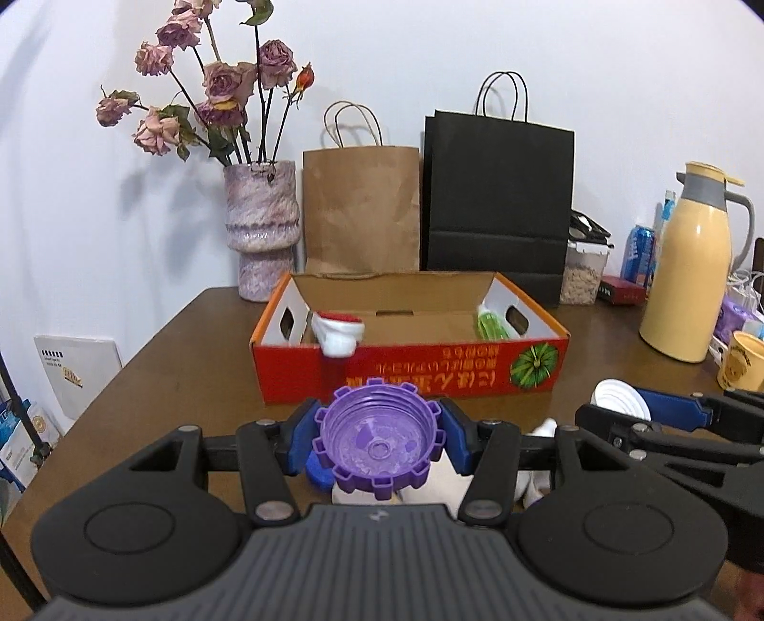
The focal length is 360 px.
1. Should someone behind the camera, looking the same way, grab the black paper bag at [499, 205] with their left or right hand if they want to reach across their body?
left
2. A person stands in front of the camera, facing it. Which of their hands, right or left, is nearer to the black paper bag at [499, 205]?
left
3. To crop this photo so the purple cap at [378, 447] stays in but the white cap at [619, 397] is cut off, which side should I trim from, right or left?
right
4. If the wrist rolled 180 degrees so the camera is upside down, would the white cap at [619, 397] show up to the left or right of the purple cap at [378, 447]?
left
